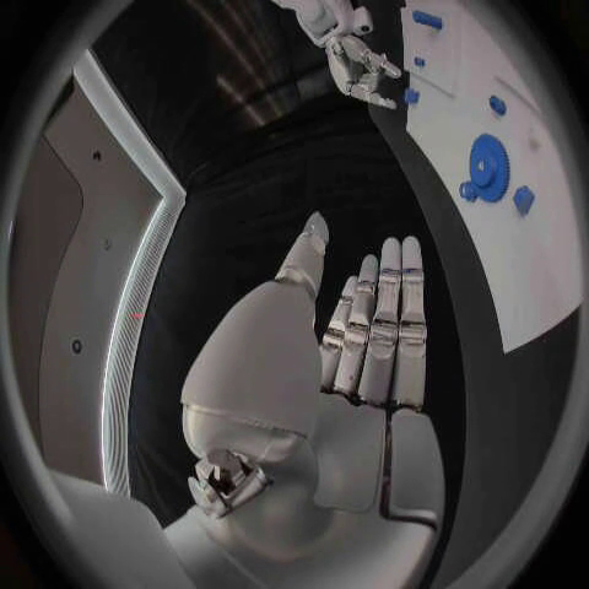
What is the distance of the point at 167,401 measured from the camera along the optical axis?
694mm

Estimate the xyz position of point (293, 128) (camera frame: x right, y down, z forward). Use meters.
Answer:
(-0.028, -1.037, 1.055)

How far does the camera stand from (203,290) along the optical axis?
0.855 m

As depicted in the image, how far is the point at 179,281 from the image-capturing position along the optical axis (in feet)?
3.117

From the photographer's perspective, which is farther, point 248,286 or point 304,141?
point 304,141

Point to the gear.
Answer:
(488,161)

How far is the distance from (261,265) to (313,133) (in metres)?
0.943

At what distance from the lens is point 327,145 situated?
3.200 ft

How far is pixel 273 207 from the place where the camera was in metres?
0.898

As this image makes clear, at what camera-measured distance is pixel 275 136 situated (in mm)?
1089

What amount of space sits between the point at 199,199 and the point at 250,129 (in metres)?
0.644

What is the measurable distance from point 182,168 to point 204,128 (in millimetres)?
408

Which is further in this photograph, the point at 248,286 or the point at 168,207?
the point at 168,207

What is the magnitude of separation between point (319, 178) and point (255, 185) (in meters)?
0.438

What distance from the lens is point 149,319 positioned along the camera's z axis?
94.2 cm

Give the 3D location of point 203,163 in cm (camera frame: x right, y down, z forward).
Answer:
(-83.0, -92.9, 116.3)

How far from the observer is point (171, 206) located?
117.8 cm
